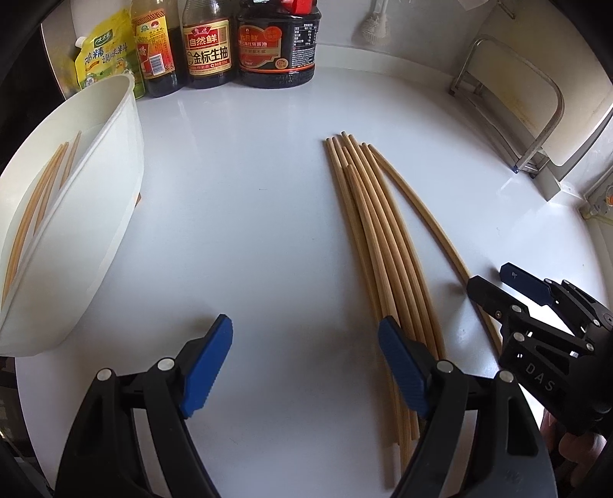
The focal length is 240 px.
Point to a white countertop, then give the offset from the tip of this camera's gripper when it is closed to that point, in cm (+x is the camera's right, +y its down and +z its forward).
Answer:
(249, 199), offset (-4.0, -7.5, 2.9)

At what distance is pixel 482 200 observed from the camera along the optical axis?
0.621 feet

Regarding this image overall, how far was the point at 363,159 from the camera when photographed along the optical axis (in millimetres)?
182

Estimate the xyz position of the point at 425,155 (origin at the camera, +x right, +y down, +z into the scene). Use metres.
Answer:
(0.124, -0.105, 0.203)

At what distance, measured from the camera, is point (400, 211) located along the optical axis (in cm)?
16.8

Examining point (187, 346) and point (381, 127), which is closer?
point (187, 346)

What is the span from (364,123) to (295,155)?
0.313ft

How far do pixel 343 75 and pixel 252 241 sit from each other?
11.83 inches

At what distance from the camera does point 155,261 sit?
0.135 meters

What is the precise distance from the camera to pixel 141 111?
211mm

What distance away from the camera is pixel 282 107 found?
0.700ft

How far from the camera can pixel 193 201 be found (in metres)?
0.156

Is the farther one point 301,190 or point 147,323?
point 301,190

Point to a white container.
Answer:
[104,215]

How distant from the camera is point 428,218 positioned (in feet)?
0.546

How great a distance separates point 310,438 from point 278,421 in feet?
0.069

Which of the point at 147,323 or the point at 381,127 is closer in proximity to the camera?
the point at 147,323

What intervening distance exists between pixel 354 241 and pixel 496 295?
0.343 ft

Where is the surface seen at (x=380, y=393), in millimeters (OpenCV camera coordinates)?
(43, 80, 115)
